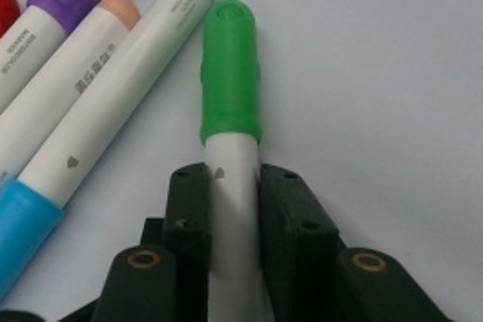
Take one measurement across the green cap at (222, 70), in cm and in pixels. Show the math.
Real size ≈ 1.4 cm
Edge pixels: (201, 70), (257, 70)
Apparent size = 257 - 201 = 56 px
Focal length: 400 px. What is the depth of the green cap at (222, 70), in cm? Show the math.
Depth = focal length × real size / apparent size = 400 × 1.4 / 56 = 10.0 cm
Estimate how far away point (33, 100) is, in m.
0.114
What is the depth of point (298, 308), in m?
0.074
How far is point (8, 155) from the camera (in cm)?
11.0
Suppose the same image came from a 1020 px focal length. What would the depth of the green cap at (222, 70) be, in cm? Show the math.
Depth = focal length × real size / apparent size = 1020 × 1.4 / 56 = 25.5 cm
